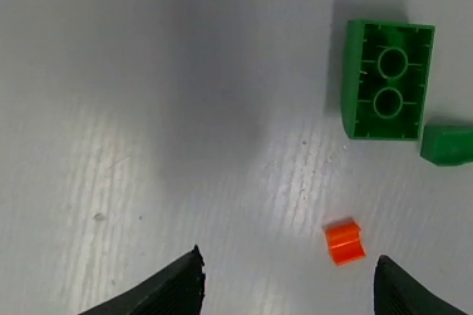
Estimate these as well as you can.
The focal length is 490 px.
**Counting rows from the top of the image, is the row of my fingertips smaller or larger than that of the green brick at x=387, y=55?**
larger

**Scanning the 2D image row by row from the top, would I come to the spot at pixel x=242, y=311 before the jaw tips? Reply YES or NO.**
NO

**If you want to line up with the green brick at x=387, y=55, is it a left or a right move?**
right

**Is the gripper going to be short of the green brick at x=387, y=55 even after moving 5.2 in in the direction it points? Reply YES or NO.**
NO

